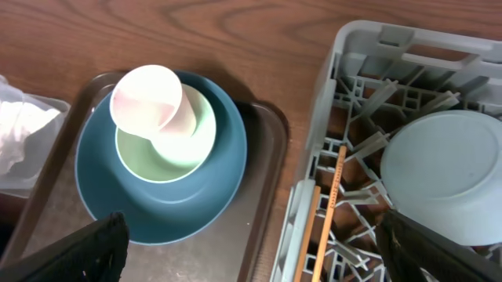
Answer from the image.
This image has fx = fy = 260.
[request] To grab the pink cup, should the gripper head right or left in the camera's view?
A: left B: right
[reply] A: left
[request] Which way should the camera turn, right or left, for the pink cup to still be visible after whatever is at the centre of the current view has left the frame?
A: right B: left
[reply] B: left
[request] Want the dark blue plate at pixel x=169, y=210 farther from the image centre? Push it from which side, left or right?
A: left B: right
[reply] B: right
[request] Pushing the dark blue plate at pixel x=169, y=210 rightward: does that bring it nearer the image centre?
A: no B: yes
[reply] B: yes
